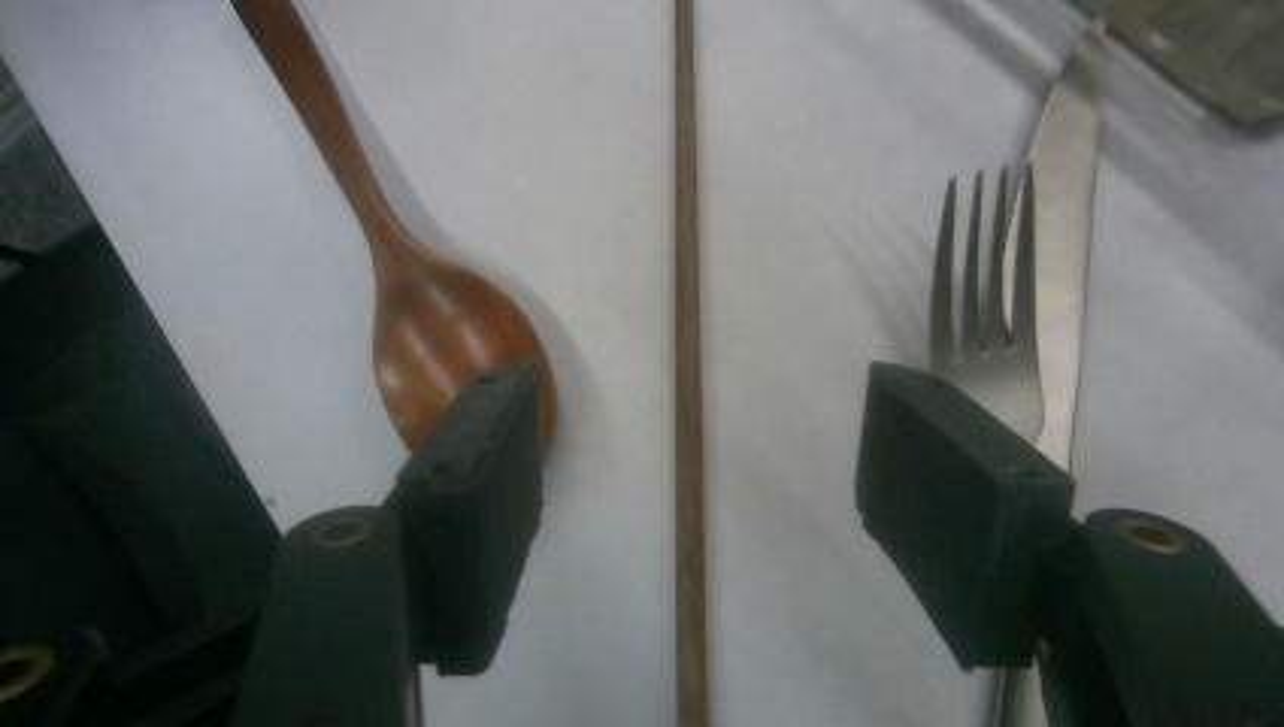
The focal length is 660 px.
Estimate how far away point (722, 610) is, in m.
0.16
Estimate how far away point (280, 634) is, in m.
0.05
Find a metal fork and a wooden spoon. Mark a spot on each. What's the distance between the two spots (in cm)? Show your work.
Metal fork: at (988, 346), depth ~ 15.0 cm
Wooden spoon: at (452, 325), depth ~ 15.7 cm
Difference across the image ~ 12.4 cm
Depth difference = 15.7 - 15.0 = 0.7 cm
Distance = sqrt(difference across the image**2 + depth difference**2) = sqrt(12.4**2 + 0.7**2) = 12.4 cm
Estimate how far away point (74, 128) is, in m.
0.21
